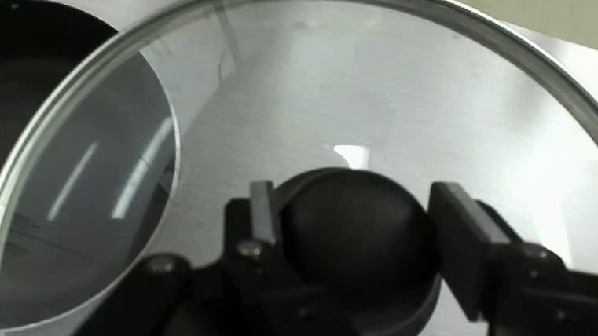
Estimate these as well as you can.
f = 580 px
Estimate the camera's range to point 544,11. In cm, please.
about 155.4 centimeters
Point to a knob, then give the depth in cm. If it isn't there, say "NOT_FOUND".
352,244, 15.5 centimeters
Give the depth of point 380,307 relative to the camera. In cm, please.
about 15.1 centimeters
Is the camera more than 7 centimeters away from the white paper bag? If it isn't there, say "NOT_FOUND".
NOT_FOUND
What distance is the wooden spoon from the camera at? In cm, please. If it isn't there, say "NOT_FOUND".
NOT_FOUND
